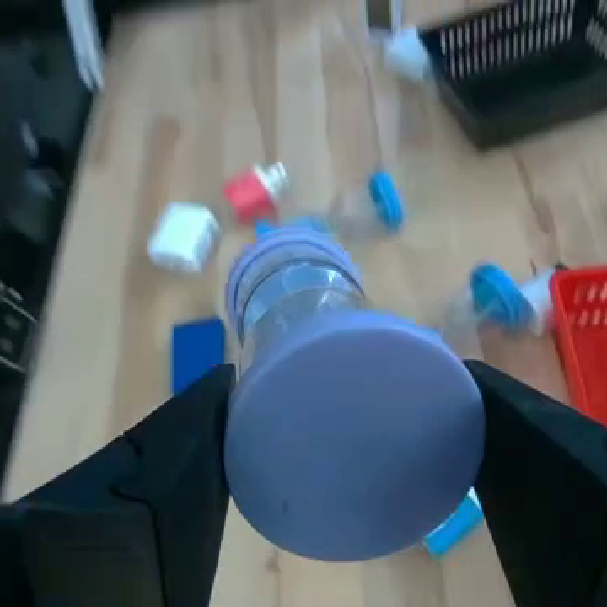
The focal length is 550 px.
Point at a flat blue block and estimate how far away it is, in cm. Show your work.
Position in the image: (198, 353)
Opposite edges: (171, 354), (225, 354)
Apparent span = 225 - 171 = 54 px
Real span ~ 3.8 cm
Distance = focal length * real span / apparent span = 550 * 3.8 / 54 = 38.7 cm
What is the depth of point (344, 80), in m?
0.503
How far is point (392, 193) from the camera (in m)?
0.377
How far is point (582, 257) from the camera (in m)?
0.365
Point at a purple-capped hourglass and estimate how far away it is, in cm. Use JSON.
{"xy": [334, 405], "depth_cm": 8.7}
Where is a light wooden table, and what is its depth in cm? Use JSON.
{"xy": [174, 117], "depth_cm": 52.3}
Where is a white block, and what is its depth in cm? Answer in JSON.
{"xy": [179, 240], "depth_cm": 40.7}
